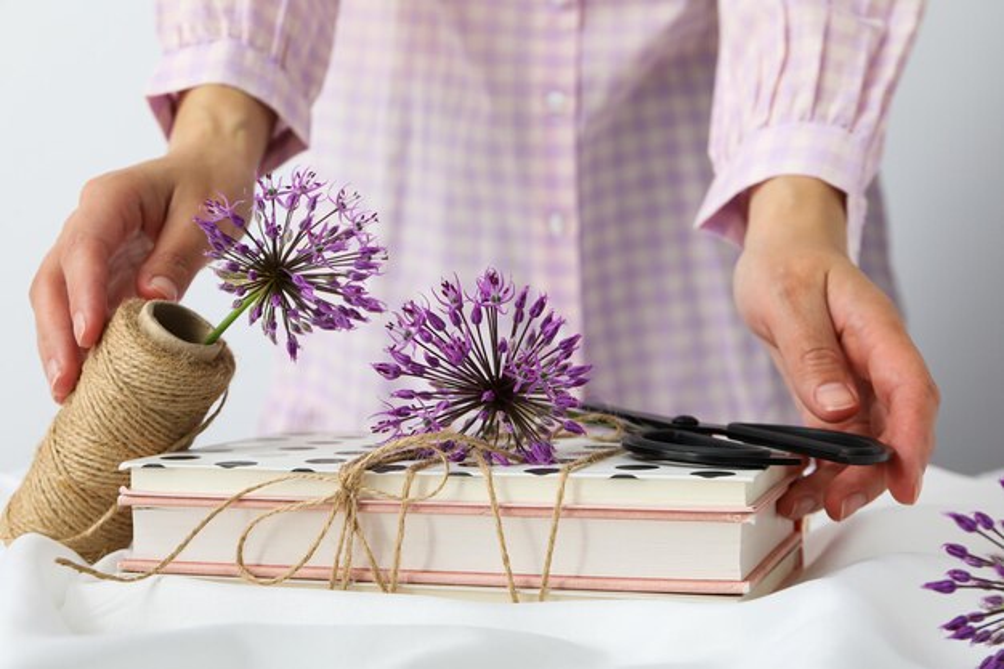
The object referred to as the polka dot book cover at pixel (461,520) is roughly 22 cm long.
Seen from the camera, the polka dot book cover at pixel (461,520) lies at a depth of 62 cm.
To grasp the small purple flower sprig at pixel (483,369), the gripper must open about 6 cm.
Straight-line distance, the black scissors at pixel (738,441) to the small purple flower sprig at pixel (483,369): 10 cm.
